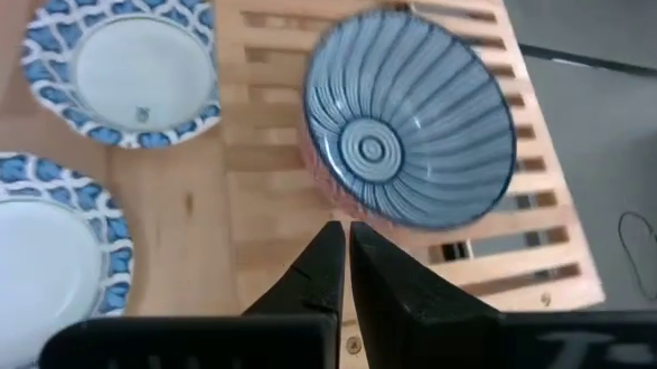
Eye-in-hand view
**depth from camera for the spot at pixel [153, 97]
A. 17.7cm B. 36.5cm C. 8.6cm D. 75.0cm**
B. 36.5cm

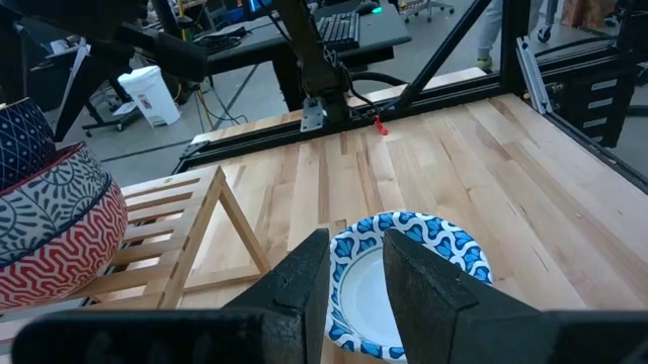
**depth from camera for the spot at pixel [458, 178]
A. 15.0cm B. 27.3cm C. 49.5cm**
C. 49.5cm

